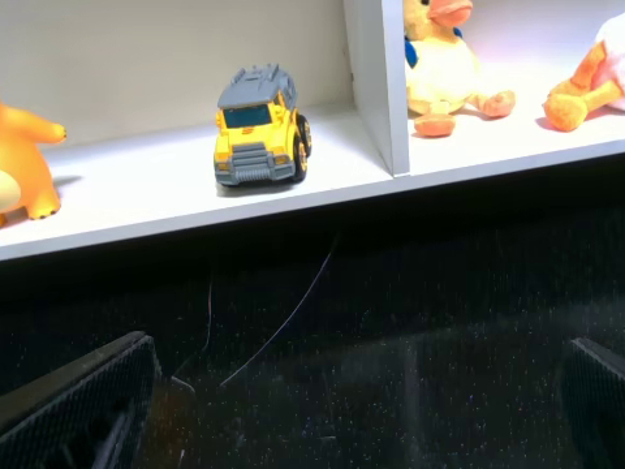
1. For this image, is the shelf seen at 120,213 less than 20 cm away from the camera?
No
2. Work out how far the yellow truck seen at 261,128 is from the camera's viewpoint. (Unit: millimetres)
297 mm
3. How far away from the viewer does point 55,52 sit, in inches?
17 in
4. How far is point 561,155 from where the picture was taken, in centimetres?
29 cm
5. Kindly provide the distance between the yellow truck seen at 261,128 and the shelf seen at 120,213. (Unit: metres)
0.12 m
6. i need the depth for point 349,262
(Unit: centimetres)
38 cm
